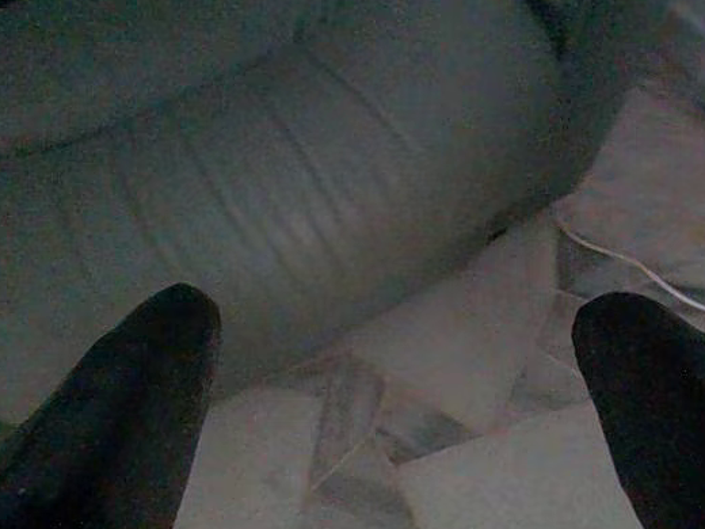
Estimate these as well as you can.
**distance the marble floor @ x=461, y=498 and the spot at x=688, y=232**
51.5 cm

**Let me know the depth of the spot at x=415, y=347.**
77.7 cm

**how far away is the marble floor @ x=461, y=498 from the camera in this shot**
68.3 cm

**At what distance from the camera does the spot at x=559, y=72 appear?**
48.0 cm

**How much distance lies between the spot at x=559, y=72 and the spot at x=38, y=307, point to point?**
47.2 cm

**how far away is the spot at x=688, y=232 from the camera in this shot**
81.4 cm

